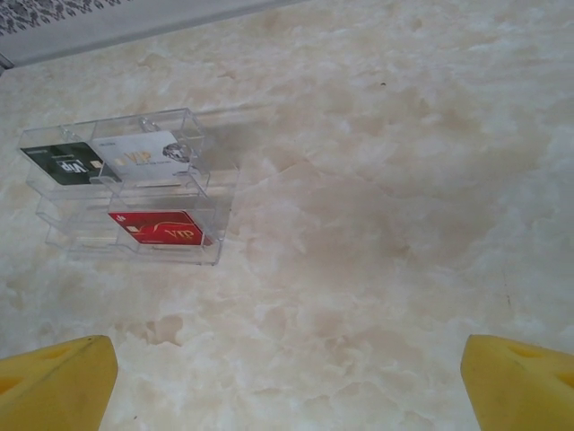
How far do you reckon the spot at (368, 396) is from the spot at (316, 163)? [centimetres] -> approx. 20.5 centimeters
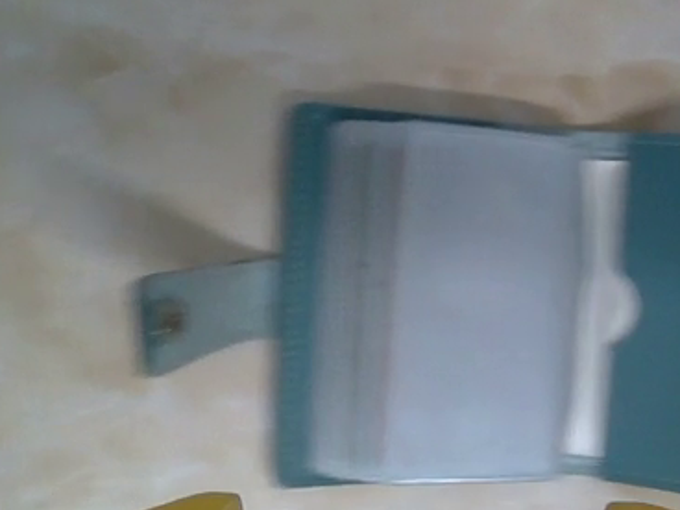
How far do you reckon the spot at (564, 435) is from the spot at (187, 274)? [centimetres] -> approx. 11.6 centimeters
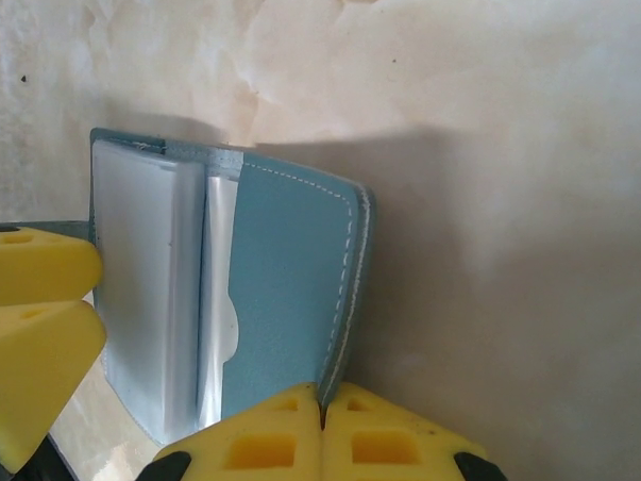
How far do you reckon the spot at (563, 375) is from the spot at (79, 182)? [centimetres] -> approx. 21.0 centimeters
